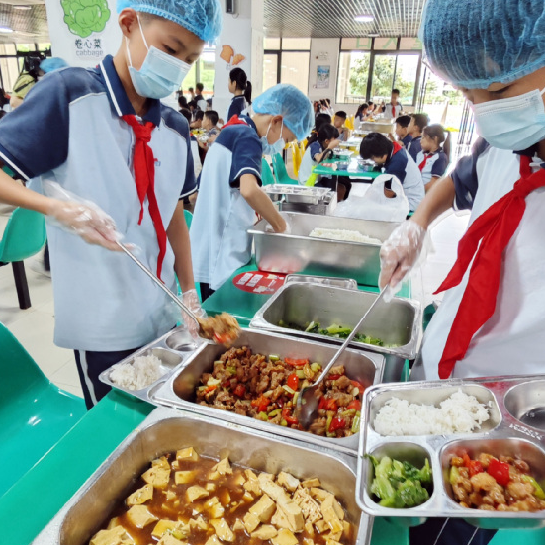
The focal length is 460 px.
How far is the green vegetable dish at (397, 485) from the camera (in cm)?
100.3
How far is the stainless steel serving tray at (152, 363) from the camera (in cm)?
168.0
